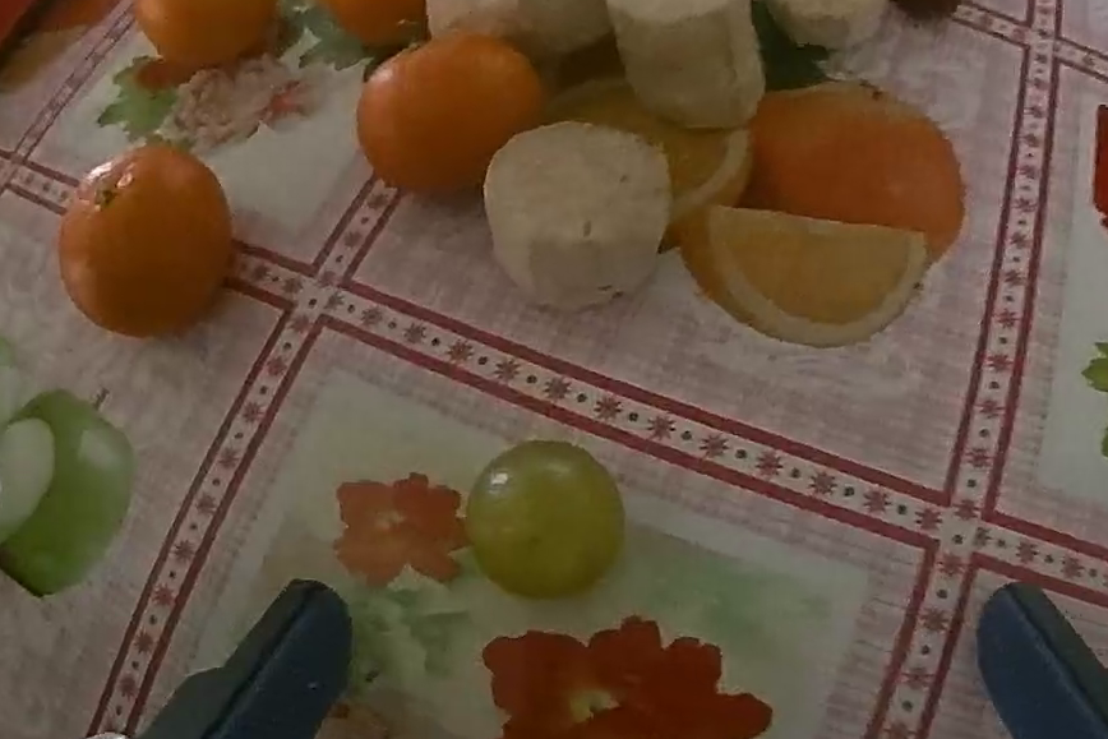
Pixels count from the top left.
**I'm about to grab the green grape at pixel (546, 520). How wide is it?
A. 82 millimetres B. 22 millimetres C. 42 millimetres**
B

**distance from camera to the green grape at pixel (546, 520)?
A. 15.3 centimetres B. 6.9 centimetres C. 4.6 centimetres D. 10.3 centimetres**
D

